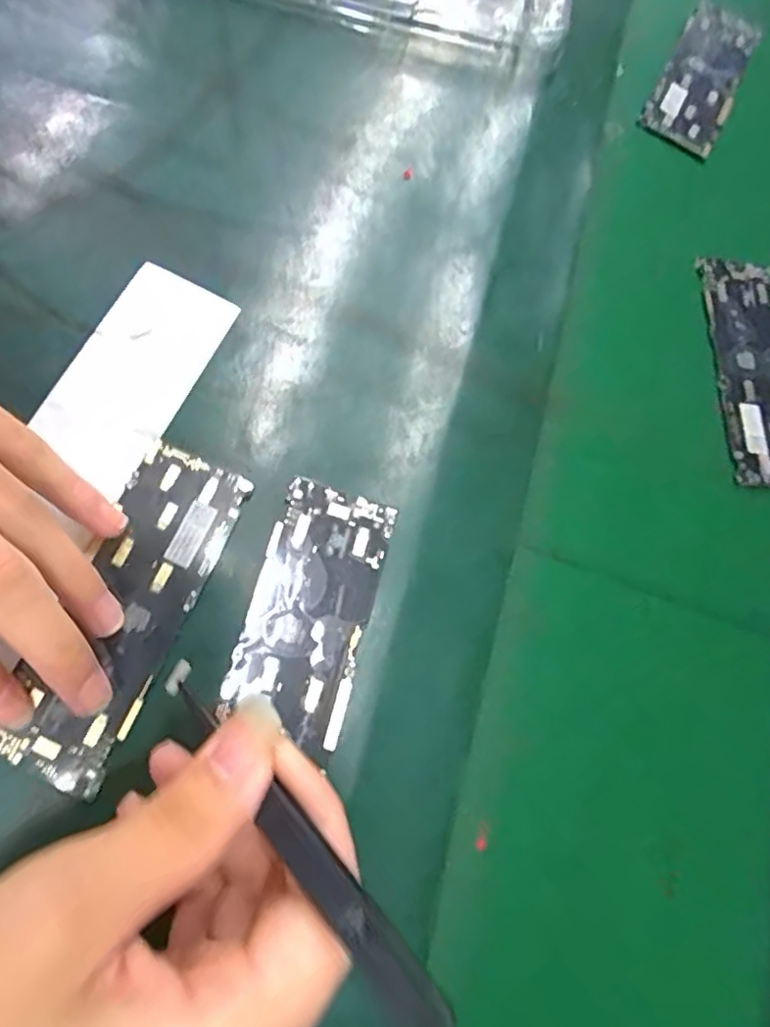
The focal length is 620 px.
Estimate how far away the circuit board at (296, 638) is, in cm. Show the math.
Opposite edges: (388, 505), (305, 754)
Actual span ≈ 9.9 cm
Span in the image = √((388 - 305)² + (754 - 505)²) = 262 px
Depth = focal length · actual span / span in the image = 620 · 9.9 / 262 = 23.4 cm
